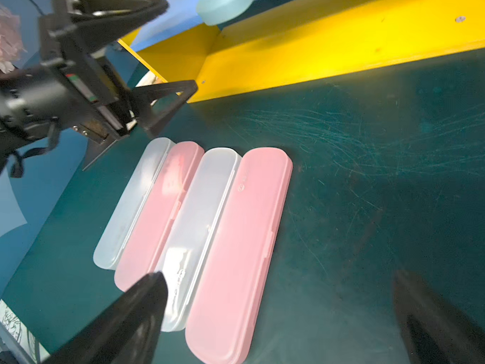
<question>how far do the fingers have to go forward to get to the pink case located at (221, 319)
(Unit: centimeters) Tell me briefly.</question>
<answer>8.6 cm ahead.</answer>
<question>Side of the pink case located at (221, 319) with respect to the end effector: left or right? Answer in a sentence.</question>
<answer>I'm going with left.</answer>
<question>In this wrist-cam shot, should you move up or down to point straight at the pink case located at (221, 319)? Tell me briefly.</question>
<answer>Down, in the camera frame.</answer>
